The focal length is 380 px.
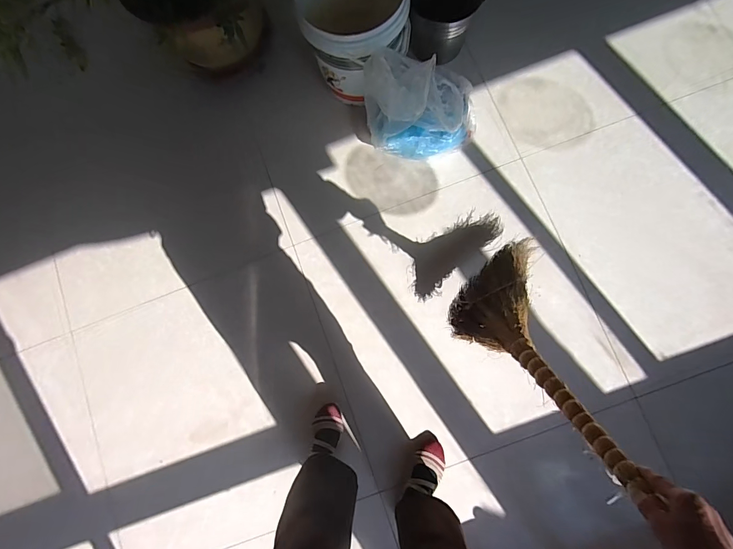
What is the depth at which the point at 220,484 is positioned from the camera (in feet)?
4.049

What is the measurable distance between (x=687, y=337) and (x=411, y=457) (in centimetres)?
88.9

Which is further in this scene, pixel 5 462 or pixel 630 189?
pixel 5 462

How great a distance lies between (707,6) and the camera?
1.339 metres

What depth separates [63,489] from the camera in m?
1.322

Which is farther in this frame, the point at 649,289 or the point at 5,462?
the point at 5,462

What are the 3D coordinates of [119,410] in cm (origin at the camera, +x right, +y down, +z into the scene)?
(-85.5, 47.1, 131.5)

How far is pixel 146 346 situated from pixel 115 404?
0.224 meters

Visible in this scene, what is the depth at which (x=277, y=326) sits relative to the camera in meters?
1.262

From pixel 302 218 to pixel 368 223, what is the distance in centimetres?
22.7

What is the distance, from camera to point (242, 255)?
51.90 inches

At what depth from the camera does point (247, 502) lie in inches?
46.91

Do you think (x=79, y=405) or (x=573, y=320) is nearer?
(x=573, y=320)

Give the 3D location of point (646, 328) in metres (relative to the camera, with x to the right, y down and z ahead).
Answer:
(0.837, 0.160, 1.139)

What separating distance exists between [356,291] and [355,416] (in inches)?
15.32

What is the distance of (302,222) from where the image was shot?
4.250ft

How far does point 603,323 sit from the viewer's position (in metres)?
1.154

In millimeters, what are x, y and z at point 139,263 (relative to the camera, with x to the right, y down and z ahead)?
(-804, -40, 1349)

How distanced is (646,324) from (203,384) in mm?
1403

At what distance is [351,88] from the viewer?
47.93 inches

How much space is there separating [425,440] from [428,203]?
29.21 inches
